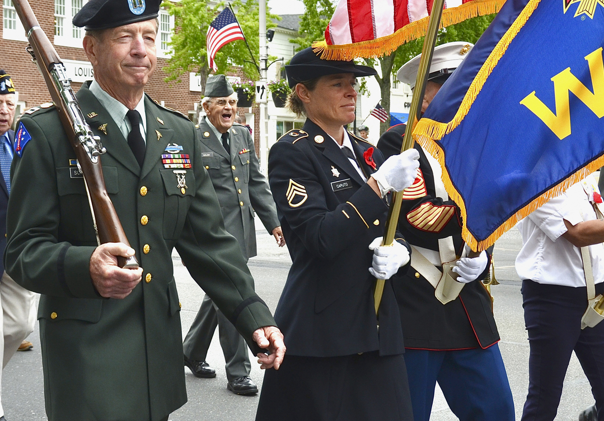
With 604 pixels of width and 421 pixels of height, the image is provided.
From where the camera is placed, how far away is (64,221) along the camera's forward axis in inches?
108

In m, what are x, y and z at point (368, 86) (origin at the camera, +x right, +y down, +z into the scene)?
(3.87, -7.22, 48.85)

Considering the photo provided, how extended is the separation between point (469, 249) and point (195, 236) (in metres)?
1.19

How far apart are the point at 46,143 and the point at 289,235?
1.04 m

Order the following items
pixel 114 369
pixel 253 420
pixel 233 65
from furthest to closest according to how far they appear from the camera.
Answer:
pixel 233 65 → pixel 253 420 → pixel 114 369

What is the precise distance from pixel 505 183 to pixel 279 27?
45702 mm

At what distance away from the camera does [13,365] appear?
680 cm

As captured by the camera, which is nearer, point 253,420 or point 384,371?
point 384,371

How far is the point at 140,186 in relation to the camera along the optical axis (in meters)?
2.83

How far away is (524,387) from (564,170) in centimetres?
319

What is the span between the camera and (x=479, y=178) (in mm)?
3241

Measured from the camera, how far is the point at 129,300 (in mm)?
2779

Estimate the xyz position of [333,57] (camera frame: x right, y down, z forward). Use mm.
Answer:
(133, -637, 3509)

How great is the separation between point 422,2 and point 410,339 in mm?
1490

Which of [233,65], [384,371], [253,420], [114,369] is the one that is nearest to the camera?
[114,369]

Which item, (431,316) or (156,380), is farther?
(431,316)

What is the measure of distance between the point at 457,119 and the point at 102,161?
1375mm

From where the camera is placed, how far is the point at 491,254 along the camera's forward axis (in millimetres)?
4017

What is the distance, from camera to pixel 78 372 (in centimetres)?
266

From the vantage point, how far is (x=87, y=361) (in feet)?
8.75

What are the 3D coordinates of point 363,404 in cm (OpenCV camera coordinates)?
(23, 72, 317)

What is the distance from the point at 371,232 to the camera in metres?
3.32
